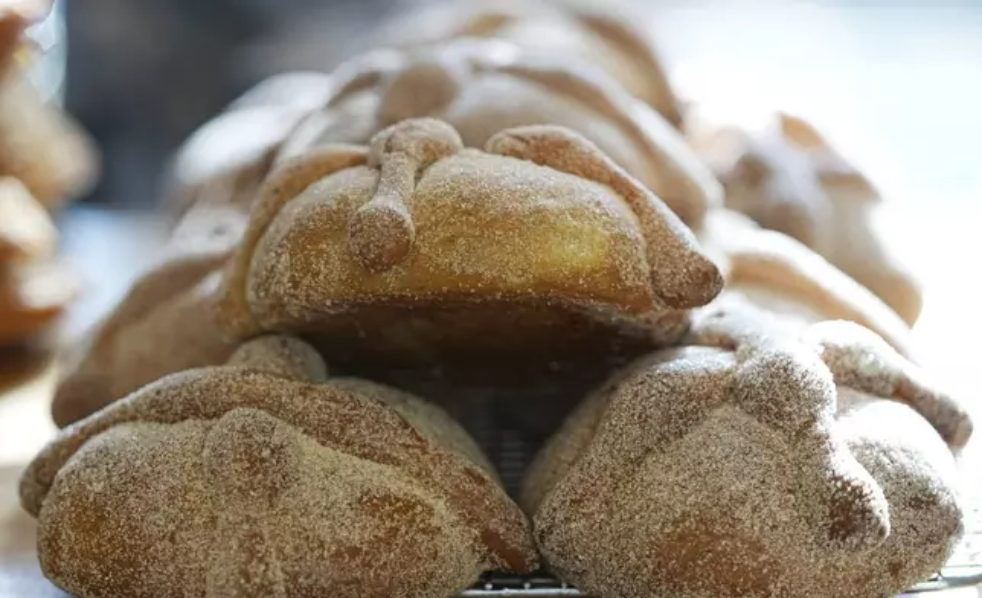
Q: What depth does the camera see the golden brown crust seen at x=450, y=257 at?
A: Approximately 46.2 centimeters.
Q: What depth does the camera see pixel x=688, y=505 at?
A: Approximately 44.8 centimeters.
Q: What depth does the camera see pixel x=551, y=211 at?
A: Approximately 46.8 centimeters.
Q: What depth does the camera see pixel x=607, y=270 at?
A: Approximately 46.6 centimeters.
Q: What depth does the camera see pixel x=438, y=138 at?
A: Approximately 49.5 centimeters.
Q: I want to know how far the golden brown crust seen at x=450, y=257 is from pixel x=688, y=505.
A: approx 8.6 centimeters
